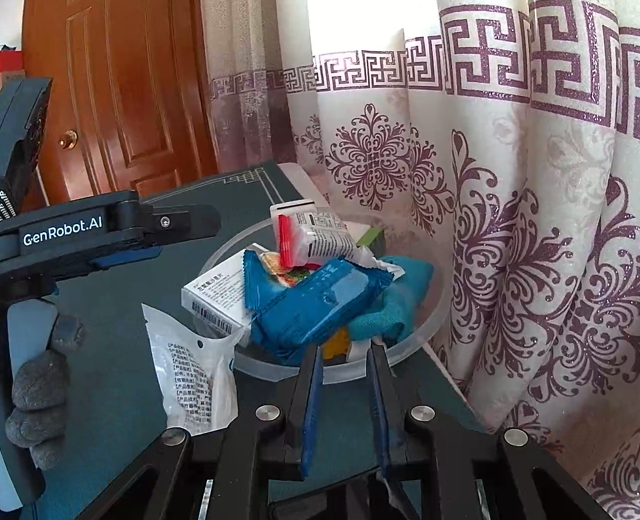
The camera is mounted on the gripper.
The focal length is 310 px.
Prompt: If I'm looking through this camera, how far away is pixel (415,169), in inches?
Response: About 10.9 in.

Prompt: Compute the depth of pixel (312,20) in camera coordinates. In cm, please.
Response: About 30.1 cm.

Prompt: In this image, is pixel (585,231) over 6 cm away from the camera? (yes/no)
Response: Yes.

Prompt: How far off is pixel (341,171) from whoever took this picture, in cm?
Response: About 38.5 cm.

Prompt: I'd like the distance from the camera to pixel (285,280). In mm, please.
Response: About 226 mm.

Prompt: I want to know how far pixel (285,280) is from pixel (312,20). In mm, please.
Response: About 323 mm.

